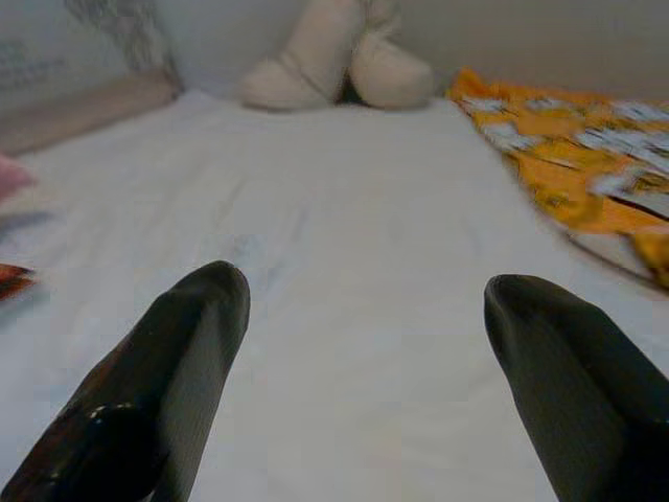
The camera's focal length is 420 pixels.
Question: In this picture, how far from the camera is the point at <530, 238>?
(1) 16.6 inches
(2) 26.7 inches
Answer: 1

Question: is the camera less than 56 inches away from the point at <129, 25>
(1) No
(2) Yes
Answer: 2

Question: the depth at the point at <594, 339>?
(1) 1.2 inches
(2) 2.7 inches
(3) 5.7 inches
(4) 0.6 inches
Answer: 2

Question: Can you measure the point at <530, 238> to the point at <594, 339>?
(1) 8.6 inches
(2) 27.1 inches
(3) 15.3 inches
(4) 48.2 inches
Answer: 3

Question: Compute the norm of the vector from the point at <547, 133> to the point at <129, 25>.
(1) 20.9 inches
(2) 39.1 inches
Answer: 2

